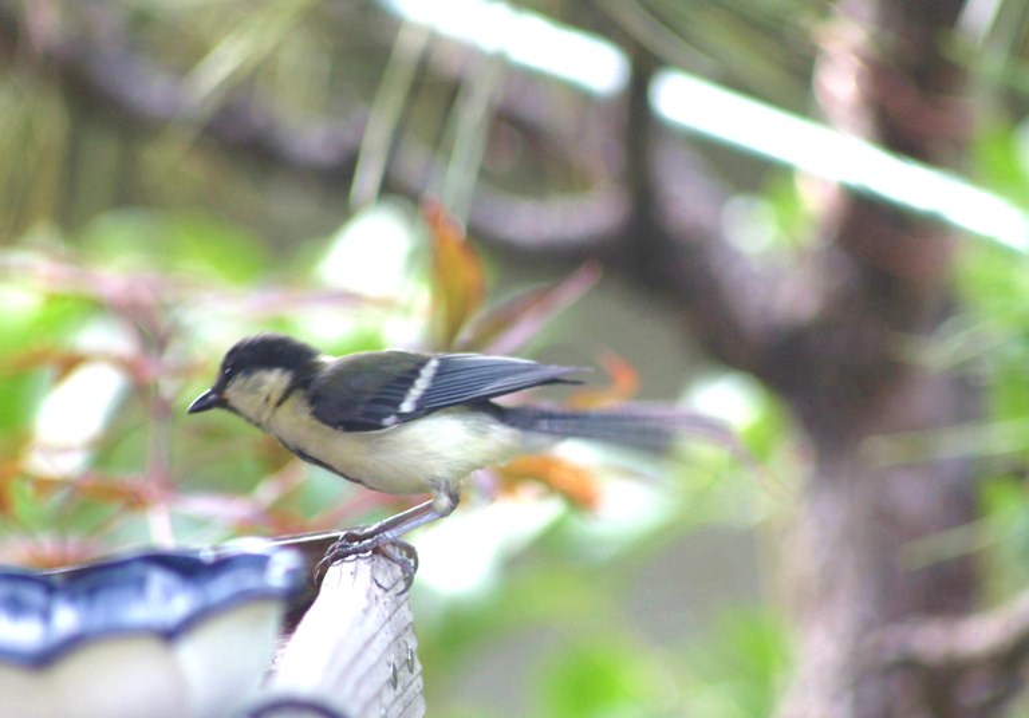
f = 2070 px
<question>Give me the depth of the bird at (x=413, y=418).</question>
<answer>About 0.529 m.</answer>
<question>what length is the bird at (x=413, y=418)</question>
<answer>Around 0.133 m, longest side.</answer>
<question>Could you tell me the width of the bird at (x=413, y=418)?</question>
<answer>0.047 m</answer>
